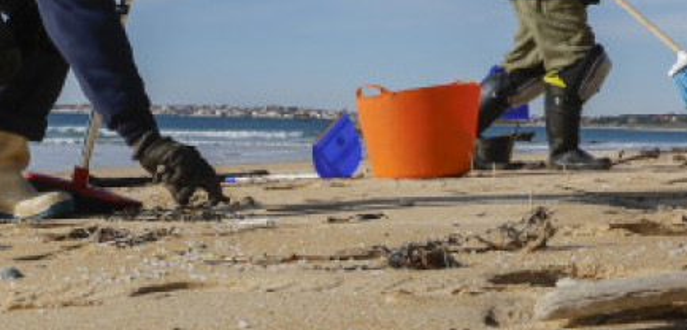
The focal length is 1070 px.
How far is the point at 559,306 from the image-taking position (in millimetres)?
1940

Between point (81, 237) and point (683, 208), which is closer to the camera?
point (81, 237)

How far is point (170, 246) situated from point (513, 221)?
1.22 meters

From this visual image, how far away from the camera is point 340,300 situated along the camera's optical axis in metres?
2.41

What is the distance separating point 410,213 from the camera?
4.22m

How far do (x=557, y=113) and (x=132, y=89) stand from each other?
13.6 ft

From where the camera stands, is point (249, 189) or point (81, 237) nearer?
point (81, 237)

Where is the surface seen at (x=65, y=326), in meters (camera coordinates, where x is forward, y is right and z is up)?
(2.26, -0.59, -0.35)

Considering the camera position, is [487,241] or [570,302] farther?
[487,241]

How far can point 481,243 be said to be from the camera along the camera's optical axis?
3234mm

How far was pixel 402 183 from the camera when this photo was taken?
5.91 metres

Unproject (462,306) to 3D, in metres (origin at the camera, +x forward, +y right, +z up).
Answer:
(2.33, 0.25, -0.30)

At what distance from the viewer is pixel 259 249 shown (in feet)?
10.7

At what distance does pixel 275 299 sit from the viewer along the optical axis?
2.45m

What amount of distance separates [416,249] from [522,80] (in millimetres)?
4155

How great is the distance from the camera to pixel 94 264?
309 cm

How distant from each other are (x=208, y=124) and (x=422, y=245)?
185ft

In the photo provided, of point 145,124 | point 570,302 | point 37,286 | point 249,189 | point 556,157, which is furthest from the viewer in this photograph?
point 556,157

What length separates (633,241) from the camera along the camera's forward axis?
3.29 m

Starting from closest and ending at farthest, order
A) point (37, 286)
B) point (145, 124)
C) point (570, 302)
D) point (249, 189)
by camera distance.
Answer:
point (570, 302) < point (37, 286) < point (145, 124) < point (249, 189)

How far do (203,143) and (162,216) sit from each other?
748 inches

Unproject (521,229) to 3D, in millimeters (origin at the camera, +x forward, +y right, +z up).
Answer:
(3319, 531, -193)

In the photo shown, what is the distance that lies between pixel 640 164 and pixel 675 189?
303 centimetres
